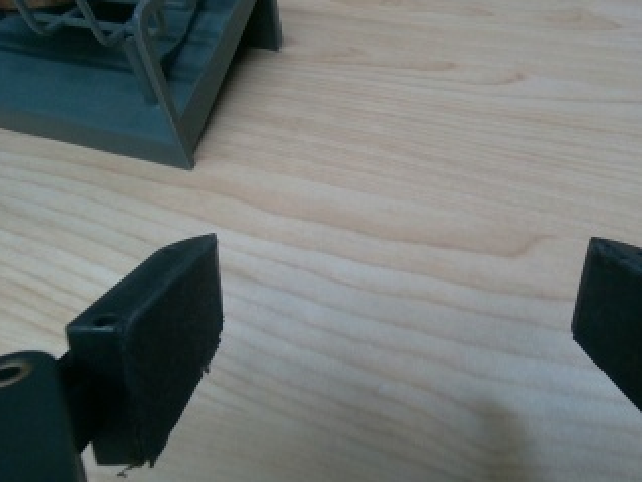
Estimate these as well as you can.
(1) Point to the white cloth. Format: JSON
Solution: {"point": null}
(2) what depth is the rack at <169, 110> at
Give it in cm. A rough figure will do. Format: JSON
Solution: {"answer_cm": 16}
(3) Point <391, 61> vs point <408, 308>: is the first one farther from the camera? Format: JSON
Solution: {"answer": true}
